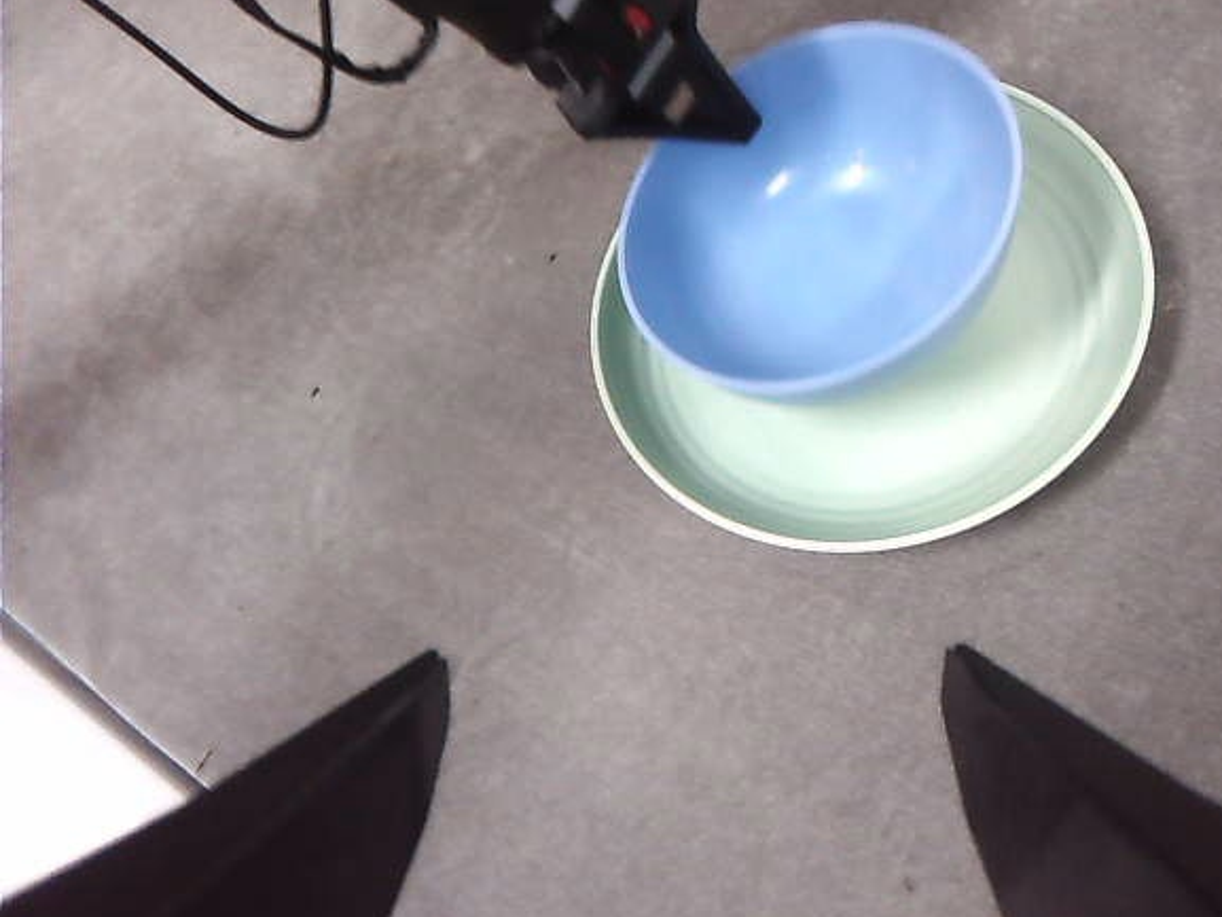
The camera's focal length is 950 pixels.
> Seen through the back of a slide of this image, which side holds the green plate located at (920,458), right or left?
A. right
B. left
B.
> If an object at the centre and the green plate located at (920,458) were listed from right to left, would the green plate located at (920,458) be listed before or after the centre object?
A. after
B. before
B.
